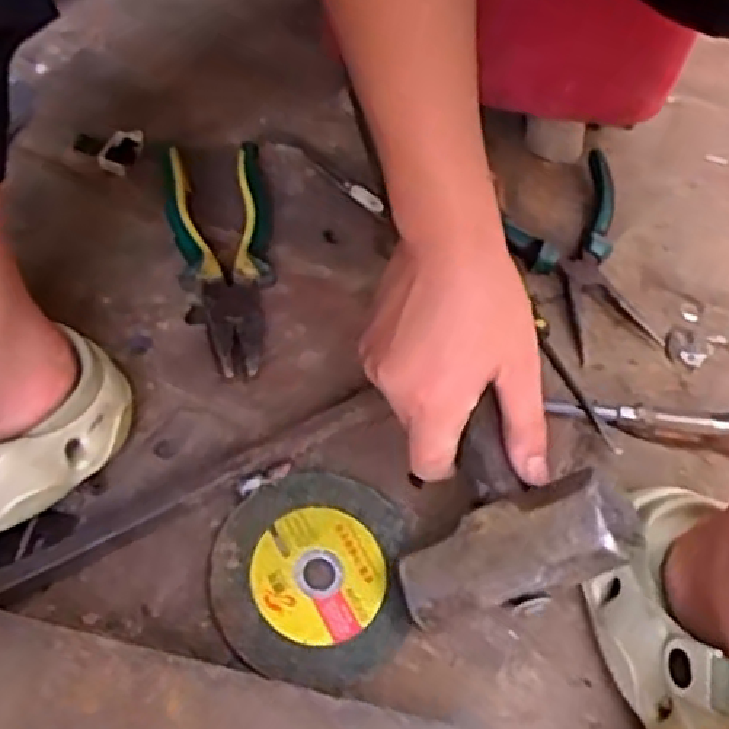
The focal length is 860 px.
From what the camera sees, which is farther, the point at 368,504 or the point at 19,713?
the point at 368,504

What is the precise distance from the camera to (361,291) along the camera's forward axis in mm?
558

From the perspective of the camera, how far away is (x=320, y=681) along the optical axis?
41.6cm

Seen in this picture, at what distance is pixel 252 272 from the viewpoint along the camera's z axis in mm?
535

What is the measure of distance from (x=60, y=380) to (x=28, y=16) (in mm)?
208

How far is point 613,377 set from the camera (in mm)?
553

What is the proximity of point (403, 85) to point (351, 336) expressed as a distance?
201mm

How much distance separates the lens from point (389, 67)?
0.361 m

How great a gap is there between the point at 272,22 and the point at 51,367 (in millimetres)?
430

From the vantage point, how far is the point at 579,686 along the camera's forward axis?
435 mm

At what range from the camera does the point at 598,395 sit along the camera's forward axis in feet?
1.794

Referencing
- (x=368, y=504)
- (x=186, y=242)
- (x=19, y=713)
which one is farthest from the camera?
(x=186, y=242)

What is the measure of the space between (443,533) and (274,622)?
3.62 inches

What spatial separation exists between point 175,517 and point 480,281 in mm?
198

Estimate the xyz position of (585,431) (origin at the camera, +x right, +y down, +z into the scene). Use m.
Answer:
(0.132, 0.039, 0.516)

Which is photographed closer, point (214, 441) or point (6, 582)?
point (6, 582)

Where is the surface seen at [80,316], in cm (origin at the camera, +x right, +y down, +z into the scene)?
(-16.9, -3.0, 51.5)

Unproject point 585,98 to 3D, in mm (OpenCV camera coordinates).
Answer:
(154, -186, 578)

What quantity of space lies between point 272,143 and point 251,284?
0.153m

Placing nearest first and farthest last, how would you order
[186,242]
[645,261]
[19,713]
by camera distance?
[19,713] → [186,242] → [645,261]

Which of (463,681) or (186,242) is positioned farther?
(186,242)

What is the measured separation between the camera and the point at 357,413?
1.617 ft

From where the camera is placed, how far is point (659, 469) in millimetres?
511
